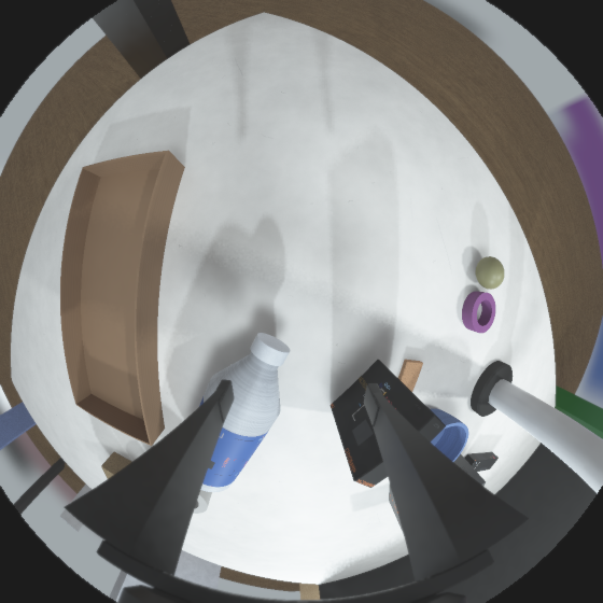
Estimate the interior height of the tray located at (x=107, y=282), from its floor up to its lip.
About 4 cm.
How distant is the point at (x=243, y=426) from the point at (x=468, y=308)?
About 26 cm.
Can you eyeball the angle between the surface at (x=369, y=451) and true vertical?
About 0 deg.
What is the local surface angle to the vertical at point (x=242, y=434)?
About 72 deg.
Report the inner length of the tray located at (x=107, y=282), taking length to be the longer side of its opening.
About 32 cm.
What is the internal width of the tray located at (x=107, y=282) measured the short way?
About 14 cm.
